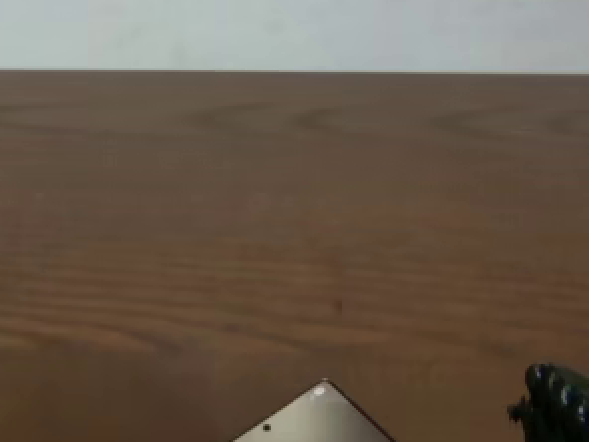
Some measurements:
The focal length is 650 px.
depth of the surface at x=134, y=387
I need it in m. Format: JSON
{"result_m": 0.303}
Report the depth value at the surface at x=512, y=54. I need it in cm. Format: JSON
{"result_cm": 62.2}
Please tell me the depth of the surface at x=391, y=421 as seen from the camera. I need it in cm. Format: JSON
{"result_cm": 30.0}
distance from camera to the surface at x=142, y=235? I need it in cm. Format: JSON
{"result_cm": 39.4}
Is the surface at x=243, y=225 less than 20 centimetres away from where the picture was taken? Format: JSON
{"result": false}
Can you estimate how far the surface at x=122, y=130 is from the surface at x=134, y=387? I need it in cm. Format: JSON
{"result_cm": 25.9}
